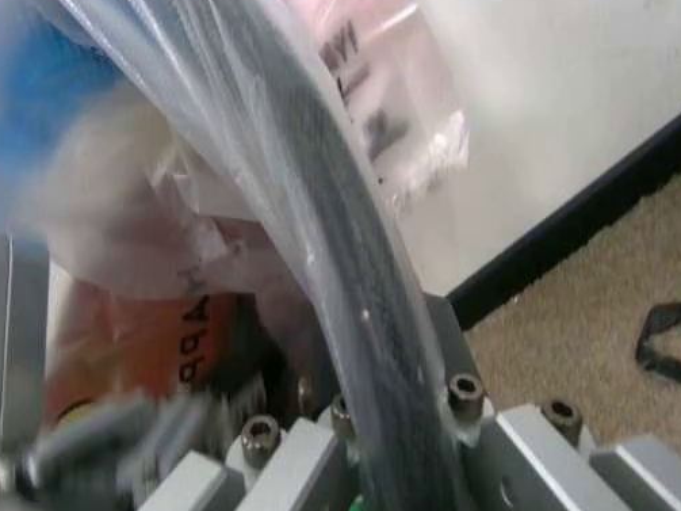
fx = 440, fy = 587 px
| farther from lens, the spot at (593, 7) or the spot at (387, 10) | the spot at (593, 7) |
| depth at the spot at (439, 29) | 40.0 centimetres |
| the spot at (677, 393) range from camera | 37.4 centimetres |
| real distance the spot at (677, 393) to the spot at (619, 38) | 24.0 centimetres |
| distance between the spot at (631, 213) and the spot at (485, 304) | 16.6 centimetres |
